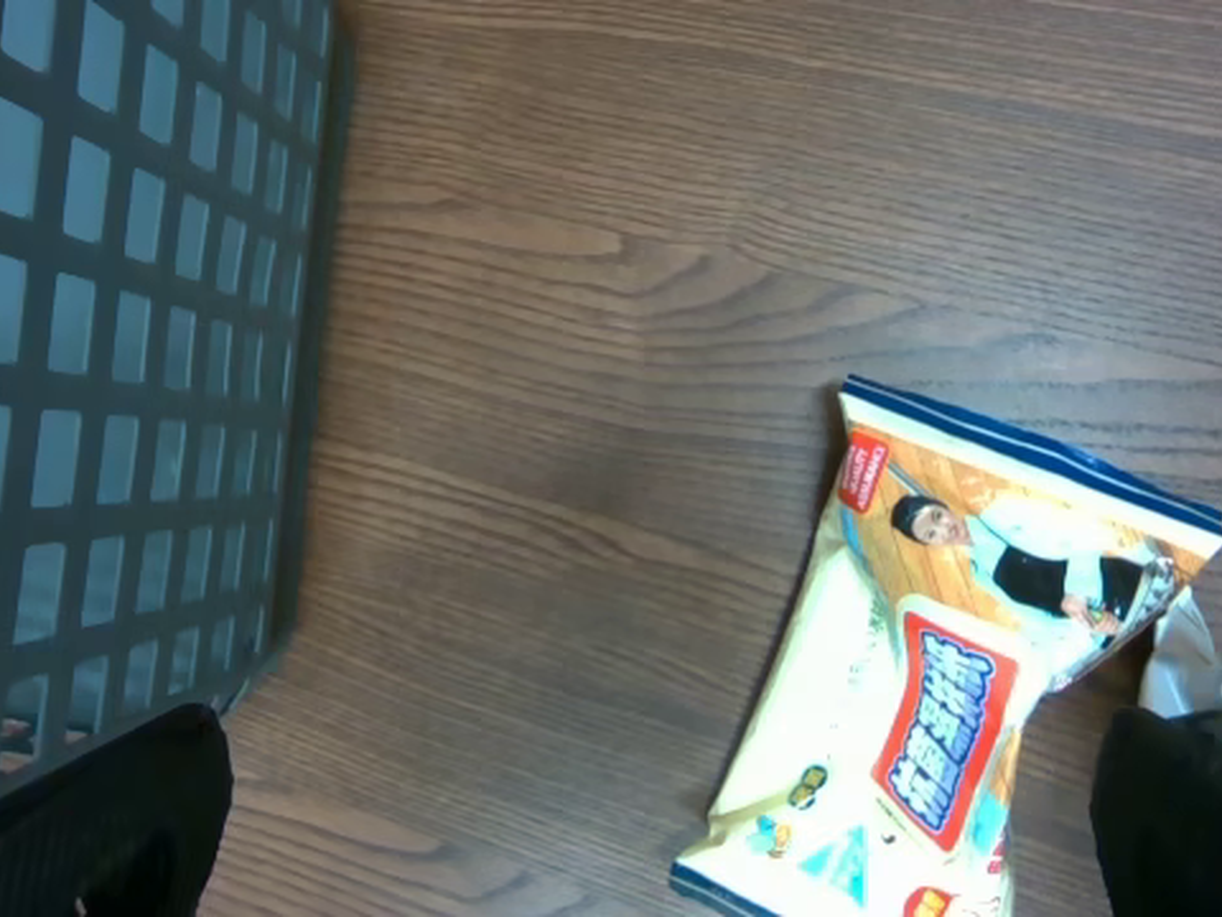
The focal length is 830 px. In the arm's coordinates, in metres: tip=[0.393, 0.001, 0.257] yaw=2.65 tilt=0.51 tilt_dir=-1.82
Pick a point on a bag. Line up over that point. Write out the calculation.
Bag: at (1004, 559)
Going straight down, the gripper lands at: (725, 565)
Gap right in the image ≈ 0.098 m
Gap up in the image ≈ 0.009 m
Image right, in the arm's axes = (cos(yaw), sin(yaw)) = (cos(2.65), sin(2.65)) = (-0.882, 0.472)
Image up, in the arm's axes = (-sin(yaw), cos(yaw)) = (-0.472, -0.882)
Move = gap right · image right + gap up · image up = 0.098 · (-0.882, 0.472) + 0.009 · (-0.472, -0.882) = (-0.091, 0.038) m
Goal = tip + move = (0.393, 0.001) + (-0.091, 0.038) = (0.302, 0.039) m
Length of the move = √((-0.091)² + 0.038²) = 0.099 m
Lined up before the move (within 0.02 m)? 0.099 ≥ 0.02, so no
